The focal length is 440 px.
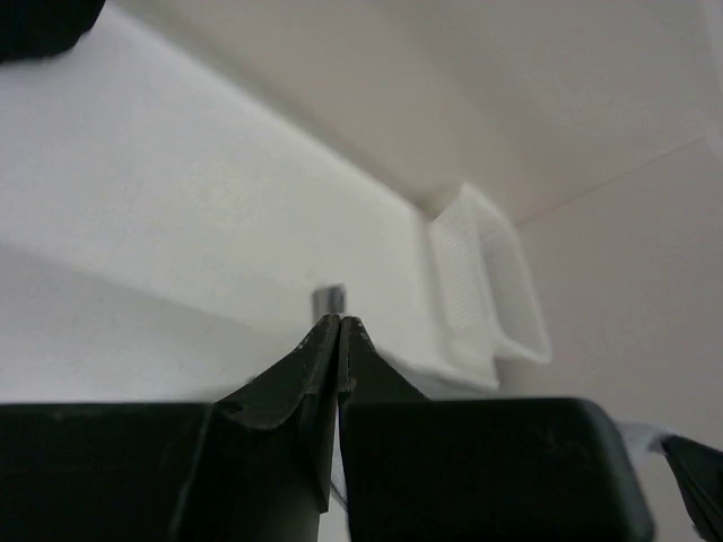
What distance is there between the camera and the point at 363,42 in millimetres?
617

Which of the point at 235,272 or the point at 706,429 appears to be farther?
the point at 706,429

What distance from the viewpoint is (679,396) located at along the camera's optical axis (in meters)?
0.730

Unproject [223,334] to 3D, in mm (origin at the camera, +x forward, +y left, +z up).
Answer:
(460, 136, -60)

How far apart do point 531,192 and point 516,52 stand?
0.366 meters

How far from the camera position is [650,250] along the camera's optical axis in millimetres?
829

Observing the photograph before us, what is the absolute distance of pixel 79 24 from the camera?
429 mm

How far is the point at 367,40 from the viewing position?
24.15 inches

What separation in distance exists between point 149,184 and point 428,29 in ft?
1.398

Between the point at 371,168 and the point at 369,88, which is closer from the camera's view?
the point at 369,88

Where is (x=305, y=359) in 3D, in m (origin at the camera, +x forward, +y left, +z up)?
(0.101, 0.011, -0.019)

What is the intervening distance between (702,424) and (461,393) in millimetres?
378

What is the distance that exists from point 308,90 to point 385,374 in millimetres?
673

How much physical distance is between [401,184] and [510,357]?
40.9 cm

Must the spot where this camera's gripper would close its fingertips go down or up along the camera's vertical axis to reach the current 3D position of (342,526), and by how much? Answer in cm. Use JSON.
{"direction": "down", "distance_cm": 2.8}

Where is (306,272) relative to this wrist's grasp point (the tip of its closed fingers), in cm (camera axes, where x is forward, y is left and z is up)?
(44.4, 5.8, 2.3)

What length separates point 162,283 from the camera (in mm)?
432

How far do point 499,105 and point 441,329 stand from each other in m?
0.396

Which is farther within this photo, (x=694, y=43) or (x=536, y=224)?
(x=536, y=224)

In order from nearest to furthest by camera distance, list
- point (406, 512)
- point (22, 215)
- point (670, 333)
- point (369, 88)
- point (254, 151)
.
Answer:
point (406, 512) → point (22, 215) → point (254, 151) → point (369, 88) → point (670, 333)

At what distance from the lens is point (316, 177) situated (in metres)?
0.691

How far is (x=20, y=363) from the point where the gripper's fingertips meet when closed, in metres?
0.302

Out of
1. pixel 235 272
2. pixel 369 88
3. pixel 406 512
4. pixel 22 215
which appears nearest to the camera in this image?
pixel 406 512

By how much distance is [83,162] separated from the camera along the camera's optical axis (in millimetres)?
418

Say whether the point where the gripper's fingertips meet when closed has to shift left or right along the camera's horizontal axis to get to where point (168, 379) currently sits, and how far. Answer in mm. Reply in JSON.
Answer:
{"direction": "left", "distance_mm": 164}

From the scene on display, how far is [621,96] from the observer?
2.364 ft

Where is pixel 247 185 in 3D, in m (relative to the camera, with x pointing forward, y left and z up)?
(0.572, 0.137, 0.119)
